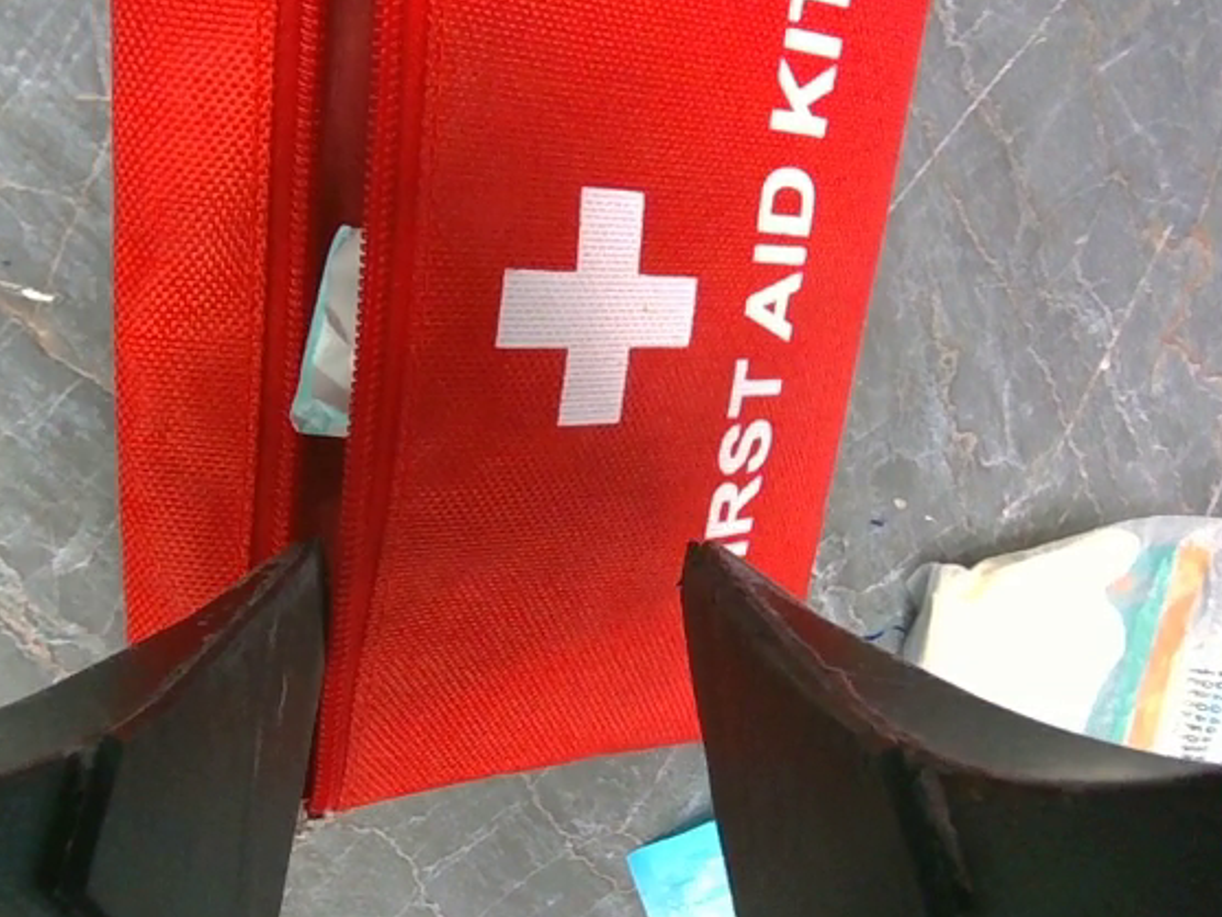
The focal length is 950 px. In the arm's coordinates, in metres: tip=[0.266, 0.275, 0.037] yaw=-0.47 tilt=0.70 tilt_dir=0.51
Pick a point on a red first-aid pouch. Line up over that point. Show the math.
Red first-aid pouch: pixel (591, 104)
Where the gripper would land: (503, 559)
Error right in the picture ≈ 0.013 m
Error up in the picture ≈ 0.067 m
Picture right, in the arm's axes = (cos(yaw), sin(yaw)) = (cos(-0.47), sin(-0.47)) = (0.892, -0.453)
Picture up, in the arm's axes = (-sin(yaw), cos(yaw)) = (0.453, 0.892)
Move = error right × picture right + error up × picture up = 0.013 × (0.892, -0.453) + 0.067 × (0.453, 0.892) = (0.042, 0.054) m
New position = tip + move = (0.266, 0.275) + (0.042, 0.054) = (0.308, 0.329) m
Length of the move = √(0.042² + 0.054²) = 0.068 m
Lined up before the move (within 0.02 m)? 0.068 ≥ 0.02, so no
